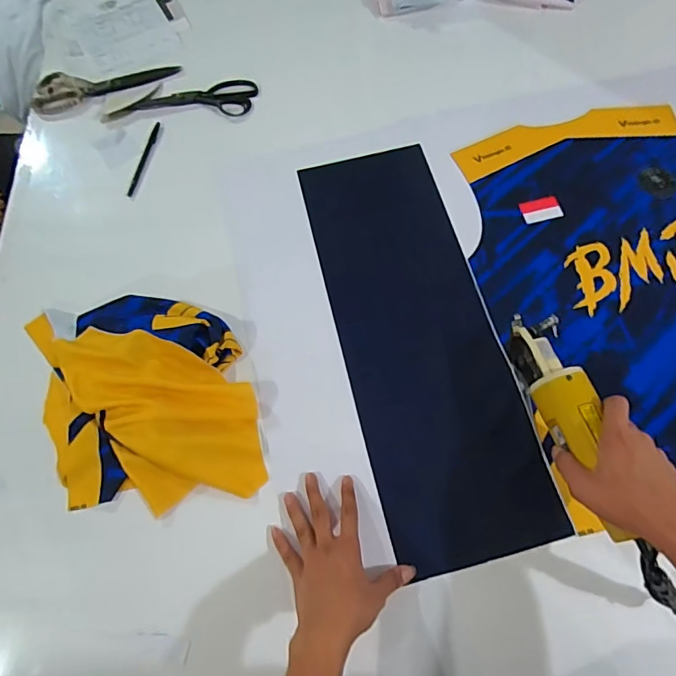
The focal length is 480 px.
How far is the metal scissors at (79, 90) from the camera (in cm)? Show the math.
Edges: (36, 111), (179, 65)
Physical size across the view: about 26.0 cm
Size in the image = sqrt((179 - 36)^2 + (111 - 65)^2) = 150 px
Depth = focal length * physical size / size in the image = 480 * 26.0 / 150 = 83.2 cm
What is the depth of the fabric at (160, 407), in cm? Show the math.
Edges: (117, 299), (162, 516)
Physical size across the view: about 27.5 cm
Size in the image = sqrt((162 - 117)^2 + (516 - 299)^2) = 222 px
Depth = focal length * physical size / size in the image = 480 * 27.5 / 222 = 59.5 cm
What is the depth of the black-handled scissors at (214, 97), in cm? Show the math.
Edges: (104, 114), (250, 111)
Physical size across the view: about 24.4 cm
Size in the image = sqrt((250 - 104)^2 + (114 - 111)^2) = 146 px
Depth = focal length * physical size / size in the image = 480 * 24.4 / 146 = 80.2 cm
